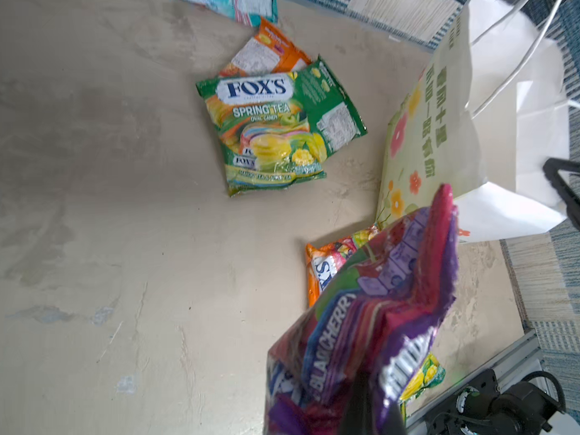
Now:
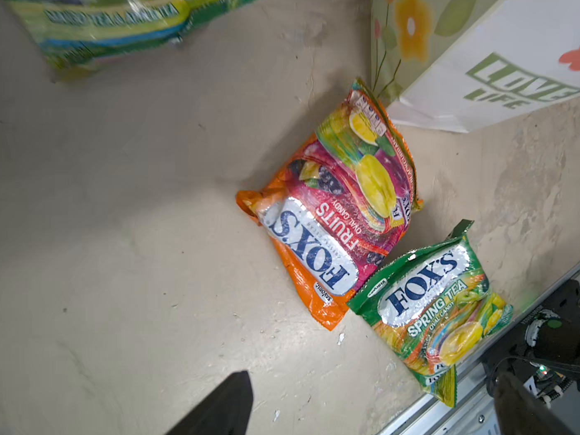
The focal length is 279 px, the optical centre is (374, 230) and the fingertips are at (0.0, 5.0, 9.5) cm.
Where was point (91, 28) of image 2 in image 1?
[254, 179]
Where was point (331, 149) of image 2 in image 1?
[356, 244]
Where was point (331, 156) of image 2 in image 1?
[355, 247]
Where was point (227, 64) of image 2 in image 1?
[300, 200]
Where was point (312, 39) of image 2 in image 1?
[341, 195]
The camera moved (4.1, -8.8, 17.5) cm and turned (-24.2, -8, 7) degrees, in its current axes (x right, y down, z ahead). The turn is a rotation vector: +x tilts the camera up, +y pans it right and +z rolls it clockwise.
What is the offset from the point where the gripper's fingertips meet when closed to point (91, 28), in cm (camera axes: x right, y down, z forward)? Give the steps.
Same point in image 1: (254, 179)
Lens distortion: small
Without the rotation = (254, 179) rotated by (24.2, 8, -7) degrees = (268, 61)
Shift in x = 268 - 91 = 177 px
Pixels from centre = 268 - 374 = -106 px
Depth = (focal length · move right - pixels from centre · move ahead) / shift = (279 · 4.1 - (-106) · 17.5) / 177 = (1143.9 - (-1855)) / 177 = 2998.9 / 177 = 16.9 cm
Right of the camera ≈ -17.2 cm
Down from the camera ≈ -11.6 cm
Offset = (right, down, depth) - fingertips = (-17.2, -11.6, 16.9) - (0.0, 5.0, 9.5) = (-17.2, -16.6, 7.4) cm
Is that point where the fingertips would close? no
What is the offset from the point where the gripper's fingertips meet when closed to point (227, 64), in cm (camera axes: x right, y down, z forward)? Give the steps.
Same point in image 1: (300, 200)
Lens distortion: small
Without the rotation = (300, 200) rotated by (24.2, 8, -7) degrees = (322, 79)
Shift in x = 322 - 227 = 95 px
Pixels from centre = 322 - 374 = -52 px
Depth = (focal length · move right - pixels from centre · move ahead) / shift = (279 · 4.1 - (-52) · 17.5) / 95 = (1143.9 - (-910)) / 95 = 2053.9 / 95 = 21.6 cm
Right of the camera ≈ -11.3 cm
Down from the camera ≈ -12.1 cm
Offset = (right, down, depth) - fingertips = (-11.3, -12.1, 21.6) - (0.0, 5.0, 9.5) = (-11.3, -17.1, 12.1) cm
Is that point where the fingertips would close? no
